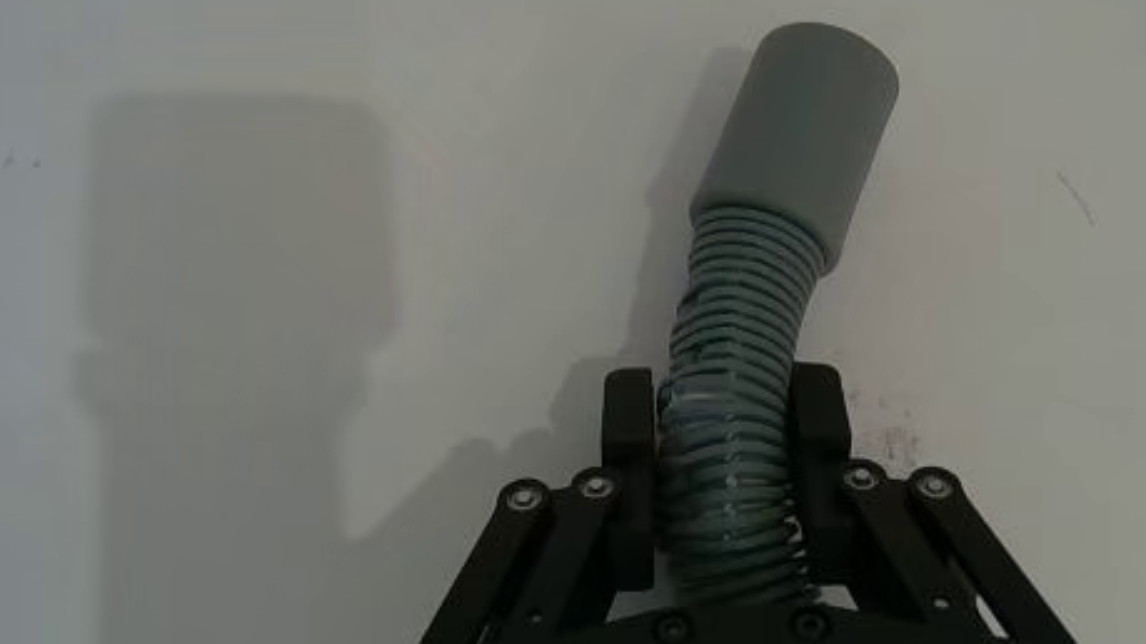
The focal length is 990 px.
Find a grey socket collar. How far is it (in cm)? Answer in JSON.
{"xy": [795, 138], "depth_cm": 16.8}
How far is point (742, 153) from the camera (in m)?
0.168
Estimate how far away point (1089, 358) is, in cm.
17.1
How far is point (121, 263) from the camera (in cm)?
15.4
